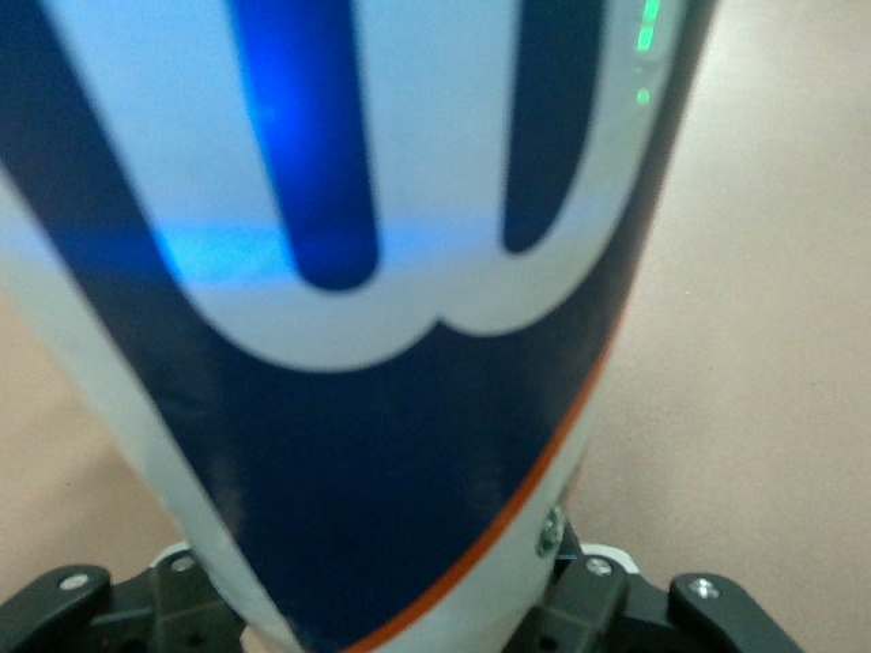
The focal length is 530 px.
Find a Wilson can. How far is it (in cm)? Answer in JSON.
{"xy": [381, 271], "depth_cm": 5.2}
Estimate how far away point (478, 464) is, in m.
0.067
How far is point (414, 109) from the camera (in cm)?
4.6
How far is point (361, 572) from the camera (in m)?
0.071
